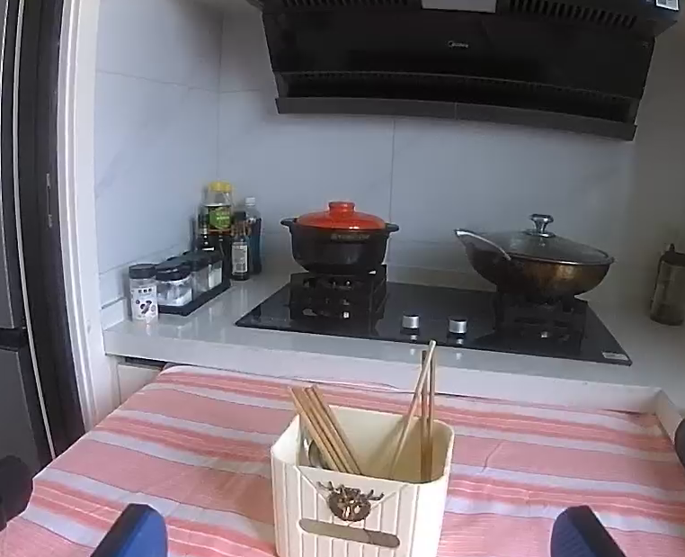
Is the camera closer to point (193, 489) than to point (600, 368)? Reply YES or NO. YES
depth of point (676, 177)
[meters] Roughly 1.25 m
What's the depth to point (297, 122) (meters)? Roughly 1.44 m
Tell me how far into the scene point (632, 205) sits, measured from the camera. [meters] Roughly 1.29 m
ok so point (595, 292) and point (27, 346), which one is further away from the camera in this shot Point (595, 292)
